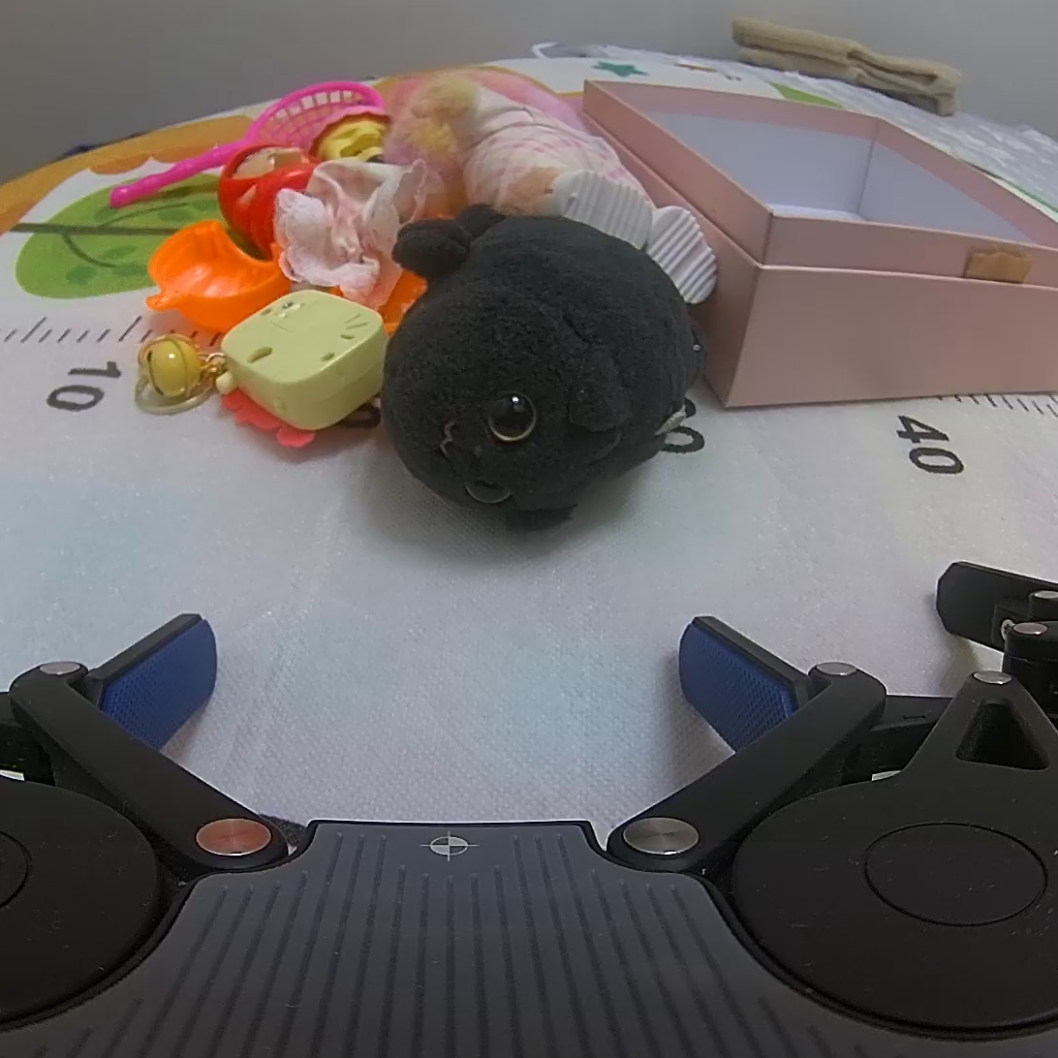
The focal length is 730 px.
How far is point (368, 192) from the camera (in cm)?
23.1
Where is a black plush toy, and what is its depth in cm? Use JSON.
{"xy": [543, 364], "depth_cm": 14.4}
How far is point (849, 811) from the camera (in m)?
0.057
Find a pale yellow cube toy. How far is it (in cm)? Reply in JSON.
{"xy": [306, 359], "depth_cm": 19.2}
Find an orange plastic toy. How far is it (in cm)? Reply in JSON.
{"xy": [203, 276], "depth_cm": 25.5}
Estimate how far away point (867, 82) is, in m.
0.924
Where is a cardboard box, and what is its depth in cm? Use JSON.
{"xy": [877, 267], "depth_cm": 19.6}
